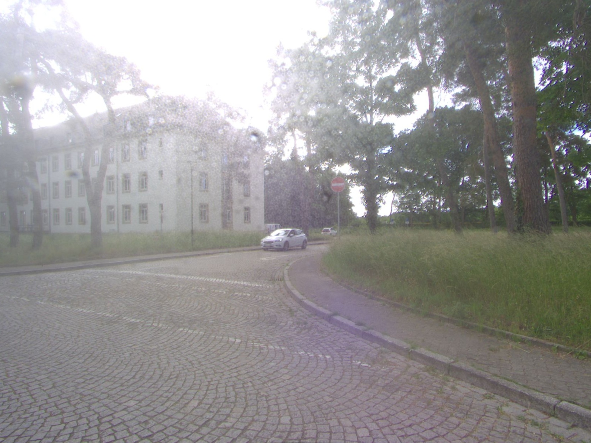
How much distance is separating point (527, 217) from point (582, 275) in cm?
499

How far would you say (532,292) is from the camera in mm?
5187

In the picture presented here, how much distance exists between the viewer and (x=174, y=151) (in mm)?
39131

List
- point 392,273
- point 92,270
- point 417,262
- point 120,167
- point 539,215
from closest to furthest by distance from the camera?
point 417,262
point 392,273
point 539,215
point 92,270
point 120,167

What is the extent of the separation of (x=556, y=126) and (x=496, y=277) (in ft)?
12.3

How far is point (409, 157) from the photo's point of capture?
55.5 ft

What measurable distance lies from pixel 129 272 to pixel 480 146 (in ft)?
138

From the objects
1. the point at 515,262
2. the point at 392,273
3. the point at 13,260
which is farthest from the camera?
the point at 13,260

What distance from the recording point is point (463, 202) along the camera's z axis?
4416 centimetres

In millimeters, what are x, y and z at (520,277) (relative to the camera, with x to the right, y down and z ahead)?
(3466, 823, 5556)

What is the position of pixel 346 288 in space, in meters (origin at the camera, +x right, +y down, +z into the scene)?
(1.23, 1.58, 8.77)

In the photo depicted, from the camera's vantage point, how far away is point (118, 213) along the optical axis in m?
43.7

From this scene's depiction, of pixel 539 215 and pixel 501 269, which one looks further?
pixel 539 215

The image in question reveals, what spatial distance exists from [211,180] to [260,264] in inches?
1173

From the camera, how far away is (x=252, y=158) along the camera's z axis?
2010 inches

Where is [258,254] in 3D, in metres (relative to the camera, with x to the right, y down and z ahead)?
(-2.12, 1.82, 20.46)

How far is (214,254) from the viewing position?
21.1m

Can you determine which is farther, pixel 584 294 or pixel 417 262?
pixel 417 262

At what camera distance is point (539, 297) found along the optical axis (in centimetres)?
517

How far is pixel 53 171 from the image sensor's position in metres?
50.6

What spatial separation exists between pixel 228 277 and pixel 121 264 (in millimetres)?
7204

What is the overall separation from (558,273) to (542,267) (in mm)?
574
